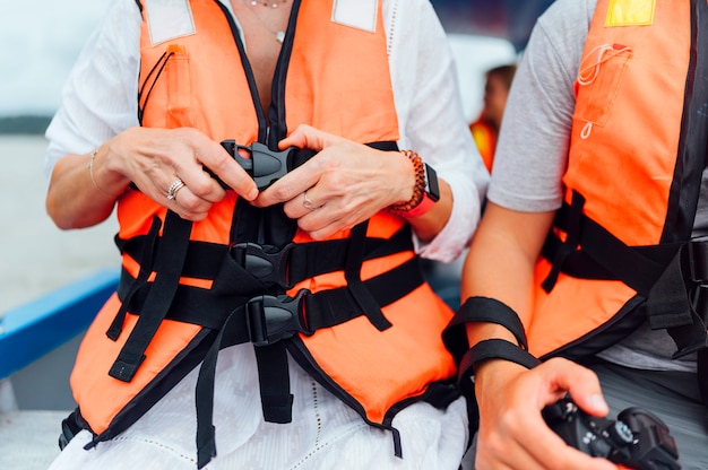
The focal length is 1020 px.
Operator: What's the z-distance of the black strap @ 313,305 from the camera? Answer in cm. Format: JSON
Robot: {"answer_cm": 107.7}
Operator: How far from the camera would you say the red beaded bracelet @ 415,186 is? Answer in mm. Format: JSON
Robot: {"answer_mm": 1142}
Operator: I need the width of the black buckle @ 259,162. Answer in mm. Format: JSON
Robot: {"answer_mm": 47}
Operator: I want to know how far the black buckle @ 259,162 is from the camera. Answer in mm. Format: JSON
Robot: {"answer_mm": 1044}
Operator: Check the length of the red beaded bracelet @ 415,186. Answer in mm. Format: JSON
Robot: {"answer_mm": 68}
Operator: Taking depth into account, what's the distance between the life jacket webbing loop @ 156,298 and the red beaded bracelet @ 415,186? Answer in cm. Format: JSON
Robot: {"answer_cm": 31.0}
